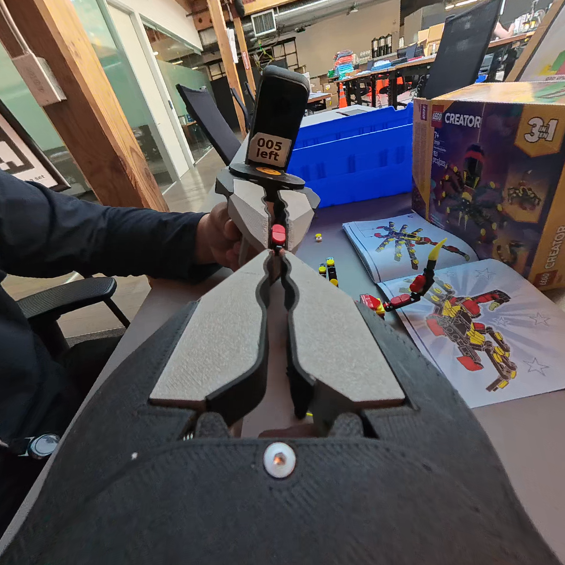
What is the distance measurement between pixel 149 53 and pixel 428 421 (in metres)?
5.98

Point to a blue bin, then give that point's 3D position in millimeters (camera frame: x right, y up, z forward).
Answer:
[355,156], at (109, 189, 395)

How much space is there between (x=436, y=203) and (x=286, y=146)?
0.19 m

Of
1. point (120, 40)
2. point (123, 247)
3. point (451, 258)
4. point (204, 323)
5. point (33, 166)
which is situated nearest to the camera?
point (204, 323)

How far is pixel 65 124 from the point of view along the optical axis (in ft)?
2.85

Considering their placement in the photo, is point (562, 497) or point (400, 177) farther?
point (400, 177)

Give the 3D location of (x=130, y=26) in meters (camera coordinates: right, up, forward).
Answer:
(-2.289, 3.850, 3.886)

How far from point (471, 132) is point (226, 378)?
284 millimetres

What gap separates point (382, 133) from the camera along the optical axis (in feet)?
1.22

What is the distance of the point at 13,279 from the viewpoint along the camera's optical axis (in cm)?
210.2

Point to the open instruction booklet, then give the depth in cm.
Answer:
(510,355), 18.7 cm

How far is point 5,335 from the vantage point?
294mm

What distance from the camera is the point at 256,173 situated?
24.3 cm

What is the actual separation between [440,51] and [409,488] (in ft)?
6.51

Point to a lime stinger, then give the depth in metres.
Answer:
(436, 249), 0.198 metres

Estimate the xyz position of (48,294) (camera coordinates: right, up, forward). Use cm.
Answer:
(-45.9, -2.2, 51.4)

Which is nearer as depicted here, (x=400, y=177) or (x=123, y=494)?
(x=123, y=494)

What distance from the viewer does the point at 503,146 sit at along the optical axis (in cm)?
20.1

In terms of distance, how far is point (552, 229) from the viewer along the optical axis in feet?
0.62

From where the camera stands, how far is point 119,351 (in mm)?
275
